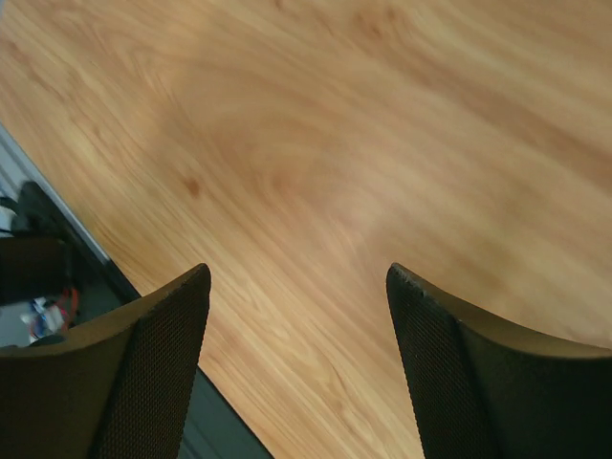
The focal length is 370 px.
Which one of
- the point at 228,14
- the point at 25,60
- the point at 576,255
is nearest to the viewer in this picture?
the point at 576,255

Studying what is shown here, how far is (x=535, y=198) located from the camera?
6.89 inches

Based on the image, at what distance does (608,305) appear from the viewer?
0.539 feet

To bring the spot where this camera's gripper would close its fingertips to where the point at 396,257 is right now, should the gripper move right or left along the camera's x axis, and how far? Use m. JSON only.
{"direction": "right", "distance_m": 0.055}

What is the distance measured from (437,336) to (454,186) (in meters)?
0.116

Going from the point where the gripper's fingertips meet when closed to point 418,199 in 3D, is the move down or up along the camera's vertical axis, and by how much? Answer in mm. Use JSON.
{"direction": "up", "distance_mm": 36}

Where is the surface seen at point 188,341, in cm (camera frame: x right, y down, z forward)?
(-3.7, 3.7, 12.1)

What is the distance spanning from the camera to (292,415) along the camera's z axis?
0.254 meters

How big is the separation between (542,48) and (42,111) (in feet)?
1.436

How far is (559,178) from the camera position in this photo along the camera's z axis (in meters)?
0.170

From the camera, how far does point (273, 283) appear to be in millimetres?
253

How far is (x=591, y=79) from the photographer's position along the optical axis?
0.530 ft

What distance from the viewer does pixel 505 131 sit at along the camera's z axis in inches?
7.05

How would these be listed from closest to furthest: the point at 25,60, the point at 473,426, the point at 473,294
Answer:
the point at 473,426 < the point at 473,294 < the point at 25,60

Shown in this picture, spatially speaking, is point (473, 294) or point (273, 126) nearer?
point (473, 294)

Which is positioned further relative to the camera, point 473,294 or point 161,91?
point 161,91

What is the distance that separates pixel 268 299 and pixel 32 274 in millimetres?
219

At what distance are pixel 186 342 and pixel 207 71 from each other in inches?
8.42

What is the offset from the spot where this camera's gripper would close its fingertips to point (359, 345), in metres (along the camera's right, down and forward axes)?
(0.036, 0.051, 0.076)

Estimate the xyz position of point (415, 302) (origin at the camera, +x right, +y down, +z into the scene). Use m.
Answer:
(0.036, 0.024, 0.116)

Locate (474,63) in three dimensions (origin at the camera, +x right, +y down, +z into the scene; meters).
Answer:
(0.087, -0.082, 0.183)

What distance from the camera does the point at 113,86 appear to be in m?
0.321

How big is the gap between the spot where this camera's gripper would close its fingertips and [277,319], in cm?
11.4

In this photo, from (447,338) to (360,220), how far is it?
0.132 meters

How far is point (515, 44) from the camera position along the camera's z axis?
0.572 feet

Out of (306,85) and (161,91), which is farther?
(161,91)

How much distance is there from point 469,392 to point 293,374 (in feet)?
0.615
